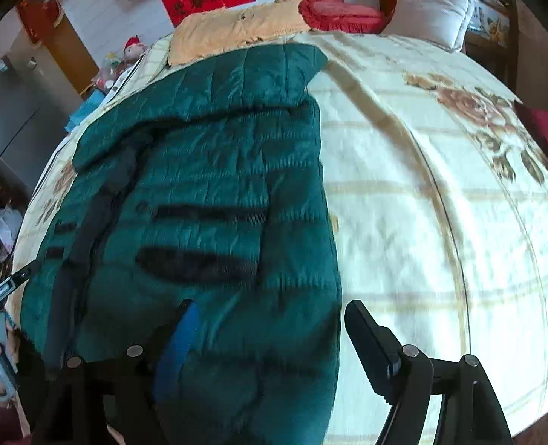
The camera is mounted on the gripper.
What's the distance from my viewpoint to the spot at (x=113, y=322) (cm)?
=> About 13.4 centimeters.
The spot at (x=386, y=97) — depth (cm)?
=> Looks like 26.3 centimeters.
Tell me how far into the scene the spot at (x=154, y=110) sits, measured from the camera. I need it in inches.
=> I'd estimate 9.7 inches.
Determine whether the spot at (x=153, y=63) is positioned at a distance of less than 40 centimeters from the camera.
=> no
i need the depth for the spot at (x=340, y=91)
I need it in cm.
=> Roughly 28.7 centimeters from the viewpoint.
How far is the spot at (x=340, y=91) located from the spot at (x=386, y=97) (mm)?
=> Roughly 66 millimeters in a straight line.
